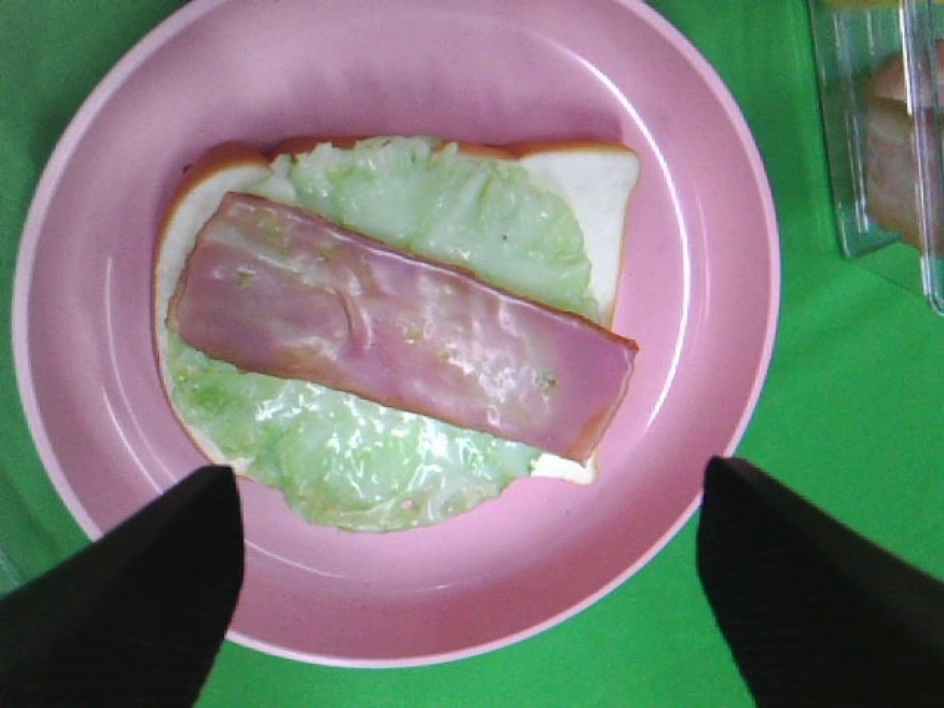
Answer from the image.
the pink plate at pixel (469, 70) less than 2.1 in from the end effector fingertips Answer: nope
